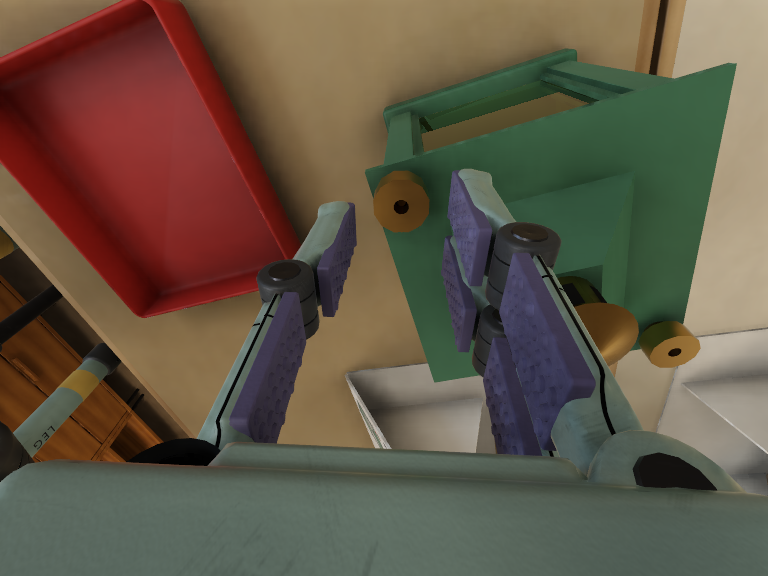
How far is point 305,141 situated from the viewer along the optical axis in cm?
33.3

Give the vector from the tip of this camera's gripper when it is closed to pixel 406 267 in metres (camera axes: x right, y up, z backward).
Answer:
(0.006, -0.003, -0.068)

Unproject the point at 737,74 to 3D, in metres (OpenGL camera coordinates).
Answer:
(0.279, 0.169, -0.288)

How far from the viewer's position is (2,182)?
369mm

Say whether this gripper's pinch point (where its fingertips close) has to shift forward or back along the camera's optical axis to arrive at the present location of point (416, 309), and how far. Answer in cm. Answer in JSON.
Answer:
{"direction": "forward", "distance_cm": 8.5}

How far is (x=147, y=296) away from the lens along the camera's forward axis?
1.386 feet

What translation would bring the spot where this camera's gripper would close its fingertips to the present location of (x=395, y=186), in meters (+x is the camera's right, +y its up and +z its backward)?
(-0.001, 0.028, -0.024)

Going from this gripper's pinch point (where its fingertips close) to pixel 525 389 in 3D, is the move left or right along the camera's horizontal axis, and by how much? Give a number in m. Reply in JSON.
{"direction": "right", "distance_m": 0.021}

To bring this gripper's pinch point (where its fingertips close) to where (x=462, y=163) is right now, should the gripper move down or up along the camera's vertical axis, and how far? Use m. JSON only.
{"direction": "up", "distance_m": 0.042}

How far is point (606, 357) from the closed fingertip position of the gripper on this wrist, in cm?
9.3

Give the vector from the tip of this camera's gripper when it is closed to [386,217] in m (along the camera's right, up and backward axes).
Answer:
(-0.005, 0.017, -0.033)

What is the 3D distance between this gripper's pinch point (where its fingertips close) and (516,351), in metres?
0.064

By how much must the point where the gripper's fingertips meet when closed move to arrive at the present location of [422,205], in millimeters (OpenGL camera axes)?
(11, 21, -29)

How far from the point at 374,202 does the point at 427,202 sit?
0.075 feet

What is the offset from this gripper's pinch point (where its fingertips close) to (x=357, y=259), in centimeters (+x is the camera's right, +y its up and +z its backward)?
(-3.5, 1.7, -27.3)

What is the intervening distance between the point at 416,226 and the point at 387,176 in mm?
25

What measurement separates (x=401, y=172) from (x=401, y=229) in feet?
0.081

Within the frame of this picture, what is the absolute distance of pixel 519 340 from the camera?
2.90 inches

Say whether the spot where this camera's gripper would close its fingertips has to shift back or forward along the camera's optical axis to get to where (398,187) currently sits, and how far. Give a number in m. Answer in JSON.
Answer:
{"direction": "forward", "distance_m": 0.025}

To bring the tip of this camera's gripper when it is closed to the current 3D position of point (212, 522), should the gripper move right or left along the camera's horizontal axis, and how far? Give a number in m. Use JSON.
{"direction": "left", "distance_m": 0.022}
